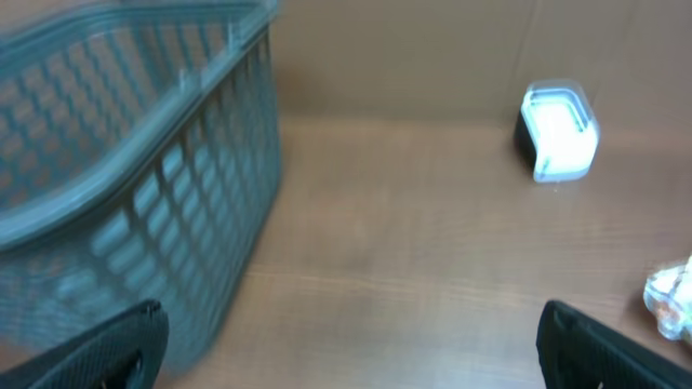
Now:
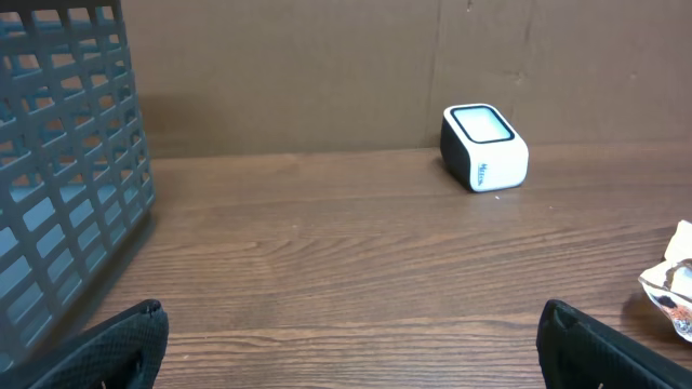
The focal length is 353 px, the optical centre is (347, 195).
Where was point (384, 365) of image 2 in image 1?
[441, 313]
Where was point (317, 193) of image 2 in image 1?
[402, 166]
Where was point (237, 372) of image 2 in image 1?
[348, 302]
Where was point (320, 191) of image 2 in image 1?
[405, 164]
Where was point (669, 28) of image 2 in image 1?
out of view
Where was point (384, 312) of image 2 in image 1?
[445, 277]
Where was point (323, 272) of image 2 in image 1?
[404, 240]
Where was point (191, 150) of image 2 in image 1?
[298, 110]
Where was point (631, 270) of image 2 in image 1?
[654, 272]
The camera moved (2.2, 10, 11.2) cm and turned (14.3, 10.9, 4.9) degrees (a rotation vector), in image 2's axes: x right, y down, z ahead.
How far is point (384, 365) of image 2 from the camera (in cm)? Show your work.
In image 1: (441, 313)
Lens distortion: small
Without the rotation = (441, 313) rotated by (-14.3, -10.9, -4.9) degrees = (393, 409)
Shift in y = 409 - 365 = 44 px
Pixels from centre = 409 - 195 = 214 px
Depth = (focal length · move down - pixels from centre · move ahead) / shift = (353 · 10 - 214 · 11.2) / 44 = (3530 - 2396.8) / 44 = 1133.2 / 44 = 25.8 cm
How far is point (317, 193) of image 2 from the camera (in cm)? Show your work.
In image 1: (402, 166)
Lens distortion: small
Without the rotation = (402, 166) rotated by (-14.3, -10.9, -4.9) degrees = (335, 253)
Shift in y = 253 - 193 = 60 px
Pixels from centre = 253 - 195 = 58 px
Depth = (focal length · move down - pixels from centre · move ahead) / shift = (353 · 10 - 58 · 11.2) / 60 = (3530 - 649.6) / 60 = 2880.4 / 60 = 48.0 cm
